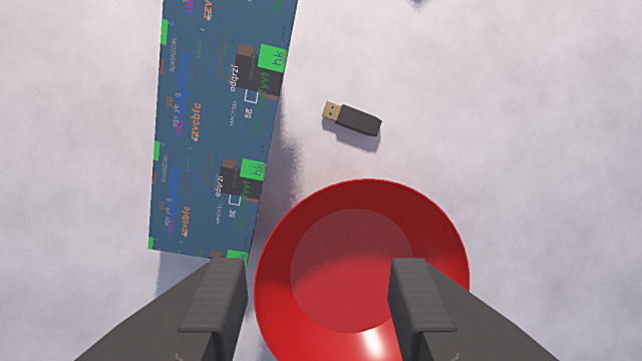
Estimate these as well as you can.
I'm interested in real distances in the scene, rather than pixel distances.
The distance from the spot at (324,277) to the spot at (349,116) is 13 centimeters.
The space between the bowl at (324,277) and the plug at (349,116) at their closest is 4 centimeters.
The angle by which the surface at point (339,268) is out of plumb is 90 deg.
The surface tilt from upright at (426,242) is 40 deg.
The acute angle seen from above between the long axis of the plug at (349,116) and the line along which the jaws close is 19 deg.
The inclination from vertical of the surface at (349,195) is 38 deg.
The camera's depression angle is 81 deg.
